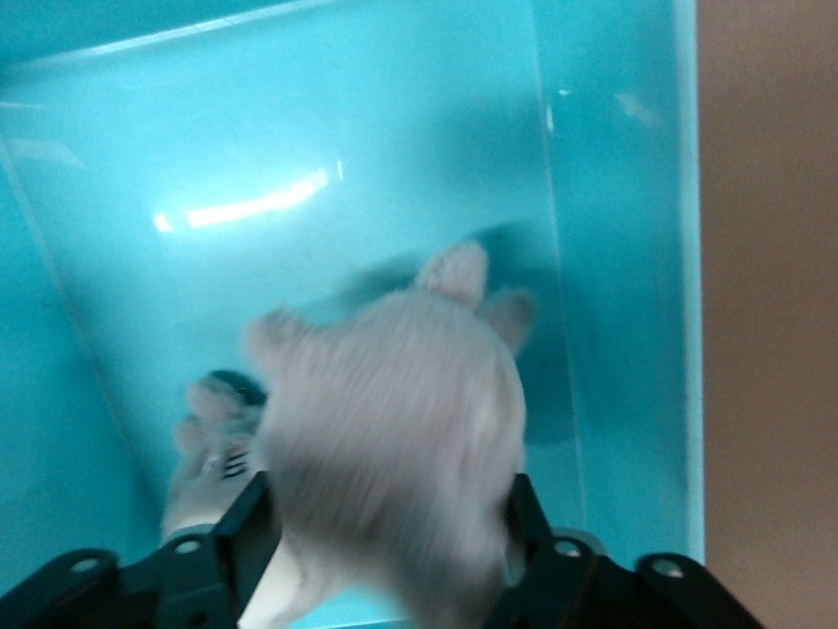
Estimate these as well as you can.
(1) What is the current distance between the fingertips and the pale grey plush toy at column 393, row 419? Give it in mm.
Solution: The fingertips are 40 millimeters from the pale grey plush toy at column 393, row 419.
